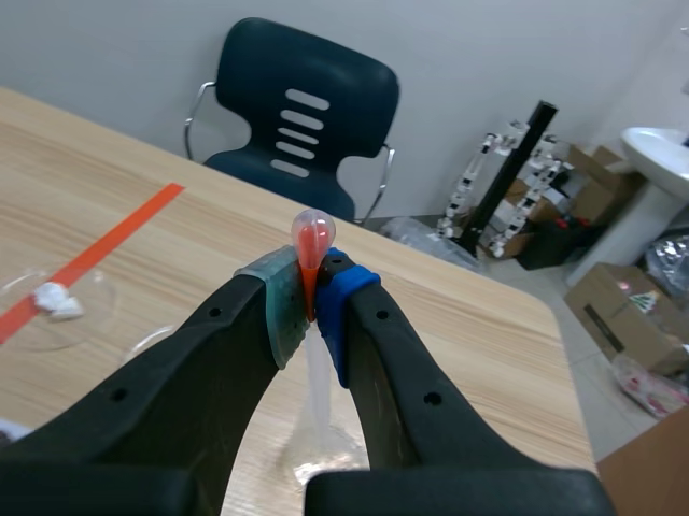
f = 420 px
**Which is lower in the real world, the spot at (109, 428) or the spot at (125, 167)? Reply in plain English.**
The one that's lower is the spot at (125, 167).

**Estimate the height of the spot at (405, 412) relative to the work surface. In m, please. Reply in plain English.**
Relative to the work surface, the height of the spot at (405, 412) is 0.277m.

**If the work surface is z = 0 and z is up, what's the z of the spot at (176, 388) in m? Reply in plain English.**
Relative to the work surface, the height of the spot at (176, 388) is 0.263m.

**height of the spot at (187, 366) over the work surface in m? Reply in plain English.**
The spot at (187, 366) is 0.264m above the work surface.

